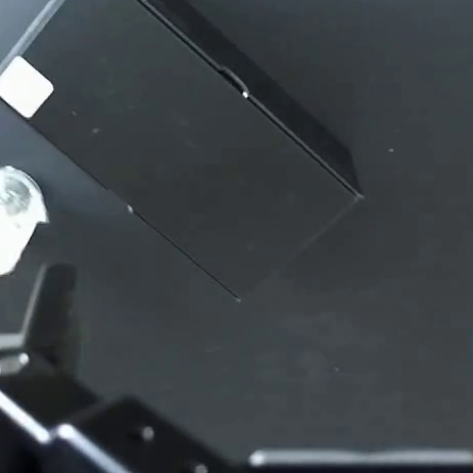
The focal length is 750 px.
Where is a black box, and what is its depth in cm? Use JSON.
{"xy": [182, 123], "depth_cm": 41.9}
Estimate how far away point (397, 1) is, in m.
0.447
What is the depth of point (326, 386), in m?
0.570
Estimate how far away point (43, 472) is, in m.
0.102
